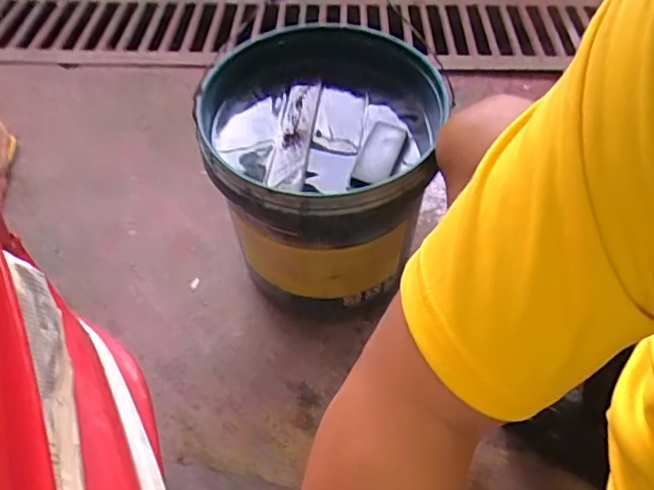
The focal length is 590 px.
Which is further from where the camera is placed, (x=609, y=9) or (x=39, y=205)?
(x=39, y=205)

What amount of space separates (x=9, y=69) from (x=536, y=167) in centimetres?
148.3

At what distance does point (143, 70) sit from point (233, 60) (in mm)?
626

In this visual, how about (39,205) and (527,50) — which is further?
(527,50)

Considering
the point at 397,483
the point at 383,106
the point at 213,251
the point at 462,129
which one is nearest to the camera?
the point at 397,483

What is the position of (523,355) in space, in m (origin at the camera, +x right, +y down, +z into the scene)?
(0.092, 0.051, 0.274)

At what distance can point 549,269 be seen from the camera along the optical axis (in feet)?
0.864

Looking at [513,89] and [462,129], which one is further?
[513,89]

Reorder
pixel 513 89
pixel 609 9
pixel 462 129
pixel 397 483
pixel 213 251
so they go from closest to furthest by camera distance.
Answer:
pixel 609 9 < pixel 397 483 < pixel 462 129 < pixel 213 251 < pixel 513 89

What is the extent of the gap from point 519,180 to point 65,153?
3.656ft

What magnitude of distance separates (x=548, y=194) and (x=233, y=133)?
658 mm

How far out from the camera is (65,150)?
1.191 m

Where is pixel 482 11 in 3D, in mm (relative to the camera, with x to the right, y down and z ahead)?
(390, -588, 1475)

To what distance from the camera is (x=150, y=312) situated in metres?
0.914

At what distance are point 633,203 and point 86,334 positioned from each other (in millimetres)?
552

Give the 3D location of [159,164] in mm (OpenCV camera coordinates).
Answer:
(-340, -163, 1188)

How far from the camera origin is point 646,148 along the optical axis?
0.762ft

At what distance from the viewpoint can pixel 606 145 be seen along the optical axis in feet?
0.795

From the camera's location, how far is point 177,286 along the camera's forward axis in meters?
0.947

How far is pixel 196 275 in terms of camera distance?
958mm

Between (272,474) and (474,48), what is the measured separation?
1.035 metres

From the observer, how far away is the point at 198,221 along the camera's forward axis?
1023 mm

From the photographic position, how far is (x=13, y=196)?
42.78 inches
